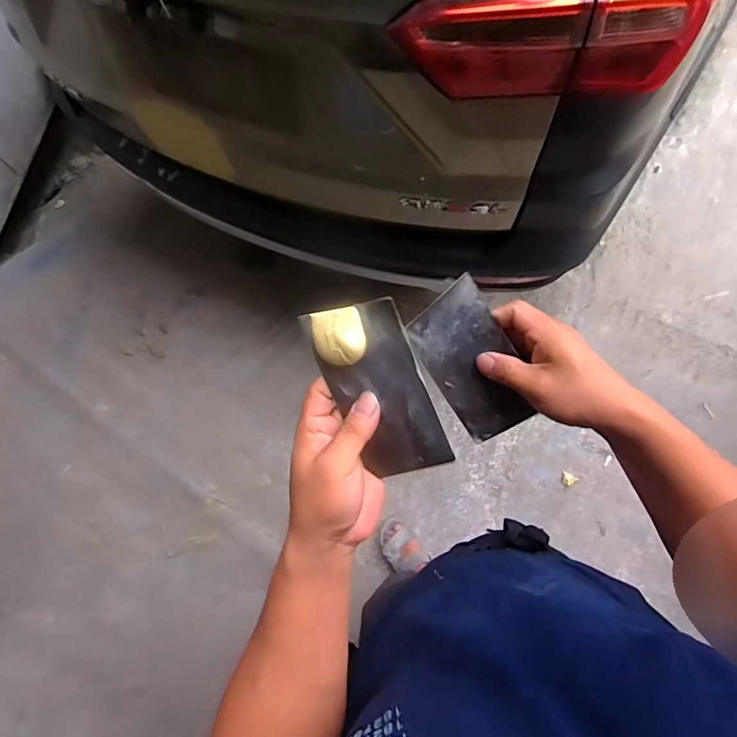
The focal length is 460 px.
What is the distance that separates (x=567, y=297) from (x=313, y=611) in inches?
62.19

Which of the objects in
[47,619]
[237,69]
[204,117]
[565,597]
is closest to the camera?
[565,597]

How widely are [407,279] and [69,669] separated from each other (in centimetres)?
149.0

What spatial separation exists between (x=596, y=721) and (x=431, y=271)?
0.970 m

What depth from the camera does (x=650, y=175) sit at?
177.5 cm

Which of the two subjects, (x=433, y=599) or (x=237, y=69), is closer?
(x=433, y=599)

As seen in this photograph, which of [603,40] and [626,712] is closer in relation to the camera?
[626,712]

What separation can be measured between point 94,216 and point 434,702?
94.15 inches

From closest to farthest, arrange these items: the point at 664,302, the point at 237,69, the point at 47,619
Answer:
1. the point at 237,69
2. the point at 47,619
3. the point at 664,302

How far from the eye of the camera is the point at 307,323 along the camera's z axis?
34.3 cm

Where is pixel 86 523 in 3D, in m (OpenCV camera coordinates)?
(-0.885, 0.486, 1.454)

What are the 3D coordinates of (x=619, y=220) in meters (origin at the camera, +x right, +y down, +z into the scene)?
(0.937, -0.553, 1.732)

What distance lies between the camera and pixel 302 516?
0.325 meters

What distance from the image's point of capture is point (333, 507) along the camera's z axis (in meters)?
0.317

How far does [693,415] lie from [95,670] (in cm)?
198.5

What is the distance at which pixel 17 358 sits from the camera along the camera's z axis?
1.642 metres

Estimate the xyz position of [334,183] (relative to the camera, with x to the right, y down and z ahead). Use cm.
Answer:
(-6.8, -37.1, 92.9)

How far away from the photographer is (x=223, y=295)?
1762mm

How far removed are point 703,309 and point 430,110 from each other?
146.8cm

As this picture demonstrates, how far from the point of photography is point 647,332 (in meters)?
1.594

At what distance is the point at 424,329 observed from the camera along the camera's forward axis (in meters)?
0.401

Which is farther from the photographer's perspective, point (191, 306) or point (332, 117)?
point (191, 306)

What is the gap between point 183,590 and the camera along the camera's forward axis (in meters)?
1.407
